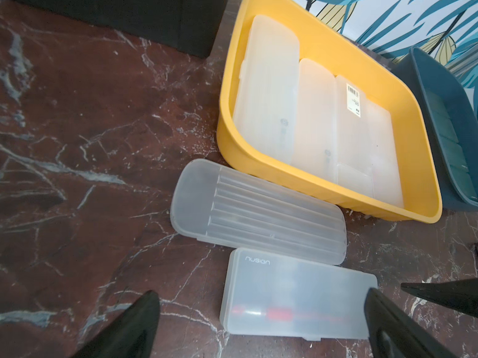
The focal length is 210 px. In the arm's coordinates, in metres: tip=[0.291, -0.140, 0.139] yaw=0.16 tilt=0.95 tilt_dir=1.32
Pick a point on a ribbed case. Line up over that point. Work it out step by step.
Ribbed case: at (257, 217)
Spot straight below the gripper: (196, 281)
Offset right in the picture ~ 0.056 m
Offset up in the picture ~ 0.061 m
Picture right, in the arm's axes = (cos(yaw), sin(yaw)) = (cos(0.16), sin(0.16)) = (0.987, 0.159)
Picture up, in the arm's axes = (-sin(yaw), cos(yaw)) = (-0.159, 0.987)
Move = offset right * picture right + offset up * picture up = 0.056 * (0.987, 0.159) + 0.061 * (-0.159, 0.987) = (0.046, 0.069) m
New position = tip + move = (0.291, -0.140) + (0.046, 0.069) = (0.337, -0.071) m
Distance to move = sqrt(0.046**2 + 0.069**2) = 0.083 m
Lined up already (within 0.02 m)? 0.083 >= 0.02, so no
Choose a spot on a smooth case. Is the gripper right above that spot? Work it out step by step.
Smooth case: at (295, 303)
Spot straight below the gripper: (196, 281)
Offset right in the picture ~ 0.100 m
Offset up in the picture ~ -0.021 m
Picture right, in the arm's axes = (cos(yaw), sin(yaw)) = (cos(0.16), sin(0.16)) = (0.987, 0.159)
Picture up, in the arm's axes = (-sin(yaw), cos(yaw)) = (-0.159, 0.987)
Move = offset right * picture right + offset up * picture up = 0.100 * (0.987, 0.159) + (-0.021) * (-0.159, 0.987) = (0.102, -0.005) m
New position = tip + move = (0.291, -0.140) + (0.102, -0.005) = (0.393, -0.145) m
Distance to move = sqrt(0.102**2 + (-0.005)**2) = 0.102 m
Lined up (within 0.02 m)? 0.102 >= 0.02, so no
